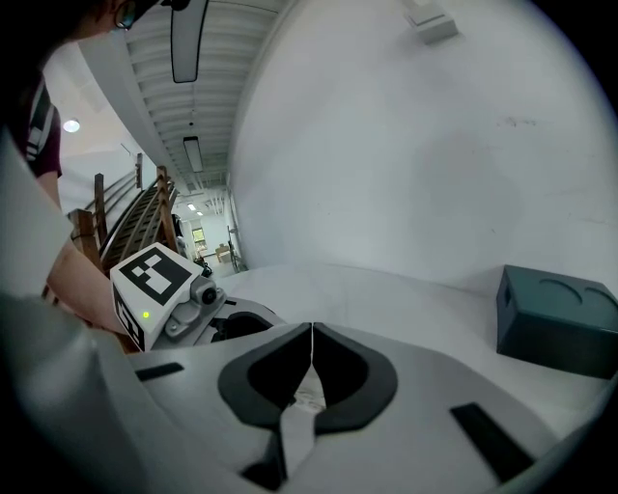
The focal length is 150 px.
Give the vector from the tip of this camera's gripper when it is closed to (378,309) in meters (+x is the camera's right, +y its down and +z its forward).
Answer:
(0.130, 0.058, 0.138)

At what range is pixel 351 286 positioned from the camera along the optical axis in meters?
0.344

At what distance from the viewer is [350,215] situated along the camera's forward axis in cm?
43.1

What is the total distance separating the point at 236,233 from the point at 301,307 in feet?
11.243

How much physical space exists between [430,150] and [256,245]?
1.735 meters

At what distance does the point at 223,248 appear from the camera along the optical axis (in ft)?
12.036

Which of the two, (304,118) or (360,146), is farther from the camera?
(304,118)

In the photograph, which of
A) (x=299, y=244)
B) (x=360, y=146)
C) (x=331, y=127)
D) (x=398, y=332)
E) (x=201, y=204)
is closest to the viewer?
(x=398, y=332)

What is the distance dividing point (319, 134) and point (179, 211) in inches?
174.73

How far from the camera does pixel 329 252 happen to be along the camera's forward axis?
562 millimetres

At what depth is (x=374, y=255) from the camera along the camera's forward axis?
0.395 metres

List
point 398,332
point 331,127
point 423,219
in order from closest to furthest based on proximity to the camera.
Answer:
point 398,332 → point 423,219 → point 331,127

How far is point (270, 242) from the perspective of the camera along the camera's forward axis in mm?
1169

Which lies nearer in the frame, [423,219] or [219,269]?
[423,219]

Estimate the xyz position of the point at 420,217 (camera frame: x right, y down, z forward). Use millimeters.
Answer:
(233, -68, 267)

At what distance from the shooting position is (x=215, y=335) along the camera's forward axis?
0.115 meters

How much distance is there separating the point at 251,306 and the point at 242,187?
1.855m

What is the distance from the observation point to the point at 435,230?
0.811ft

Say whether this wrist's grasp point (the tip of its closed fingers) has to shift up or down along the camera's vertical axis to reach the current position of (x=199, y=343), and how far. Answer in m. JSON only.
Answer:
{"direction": "down", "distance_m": 0.033}

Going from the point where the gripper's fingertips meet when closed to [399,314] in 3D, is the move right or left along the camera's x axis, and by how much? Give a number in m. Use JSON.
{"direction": "right", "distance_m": 0.159}

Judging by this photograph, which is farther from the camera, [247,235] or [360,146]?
[247,235]

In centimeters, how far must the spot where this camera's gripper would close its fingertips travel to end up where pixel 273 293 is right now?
29.6

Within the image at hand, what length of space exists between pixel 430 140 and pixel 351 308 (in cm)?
36.9

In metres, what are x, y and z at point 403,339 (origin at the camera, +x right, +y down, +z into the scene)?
(0.131, 0.129, 0.169)

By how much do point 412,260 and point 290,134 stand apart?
702mm

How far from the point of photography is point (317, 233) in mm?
597

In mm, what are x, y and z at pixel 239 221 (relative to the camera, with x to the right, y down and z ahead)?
(-1254, -488, 2401)
